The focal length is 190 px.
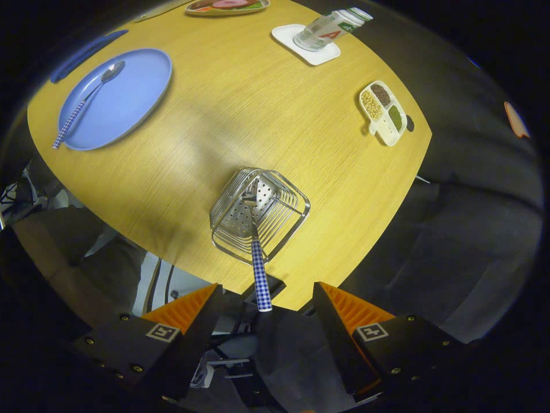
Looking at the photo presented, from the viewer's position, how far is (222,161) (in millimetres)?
248

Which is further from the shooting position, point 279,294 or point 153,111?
point 279,294

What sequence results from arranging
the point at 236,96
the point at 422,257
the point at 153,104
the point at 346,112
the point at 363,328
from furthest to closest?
the point at 422,257 > the point at 346,112 > the point at 236,96 > the point at 153,104 > the point at 363,328

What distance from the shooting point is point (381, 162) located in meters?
0.36

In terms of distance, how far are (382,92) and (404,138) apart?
15.6cm

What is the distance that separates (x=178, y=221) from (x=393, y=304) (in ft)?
2.37

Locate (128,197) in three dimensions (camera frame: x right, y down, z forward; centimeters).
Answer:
(-20.7, -1.7, 20.6)

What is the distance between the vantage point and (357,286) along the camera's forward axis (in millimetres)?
602

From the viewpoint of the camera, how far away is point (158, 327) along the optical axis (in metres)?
0.06

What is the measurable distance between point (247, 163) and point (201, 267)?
0.651 ft

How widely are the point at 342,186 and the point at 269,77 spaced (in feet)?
0.85

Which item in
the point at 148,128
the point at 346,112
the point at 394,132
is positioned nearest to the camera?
the point at 148,128

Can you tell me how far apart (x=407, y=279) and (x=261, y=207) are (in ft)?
1.99

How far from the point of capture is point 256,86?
0.23 metres

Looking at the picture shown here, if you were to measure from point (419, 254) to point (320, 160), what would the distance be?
54.7 cm

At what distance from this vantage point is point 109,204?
19.5 centimetres

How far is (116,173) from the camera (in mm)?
192

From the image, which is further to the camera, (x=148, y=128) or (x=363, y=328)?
(x=148, y=128)

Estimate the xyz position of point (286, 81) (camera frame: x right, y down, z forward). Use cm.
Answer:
(2.1, -24.1, 24.7)

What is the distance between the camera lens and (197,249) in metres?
0.26

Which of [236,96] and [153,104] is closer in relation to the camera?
[153,104]

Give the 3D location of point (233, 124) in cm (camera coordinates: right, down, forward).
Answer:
(-5.8, -13.5, 24.0)

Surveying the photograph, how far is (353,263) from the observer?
1.308 ft
